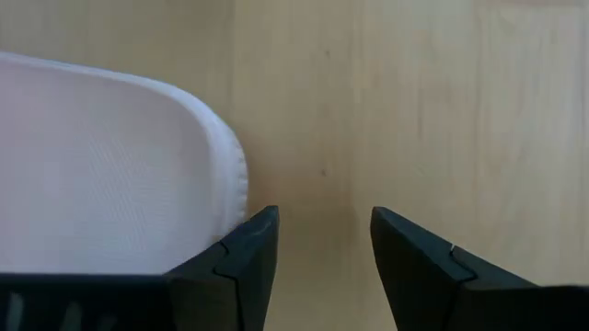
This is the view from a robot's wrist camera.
Estimate the camera's range to the point at (435, 127). Give it in m.
Answer: 0.120 metres
Give me the range from the camera to the point at (209, 166). Give it in m.
Answer: 0.112 metres
Find the real distance, not the image one, between the point at (435, 127) and the point at (28, 129). Give it in m.
Answer: 0.159 metres
Determine whether the point at (236, 222) is positioned at a distance of less than 0.28 metres from the camera. (Y/N)
Answer: Y
Please compute the straight-line distance between the point at (236, 222) and the point at (21, 92). Give it in m.
Answer: 0.097 metres
Estimate, in the real 3D scene, the distance from the point at (209, 166) to the point at (52, 107). Give it in m.
Answer: 0.065 metres
The point at (28, 129) is how far from the camera, in m?
Answer: 0.113 metres
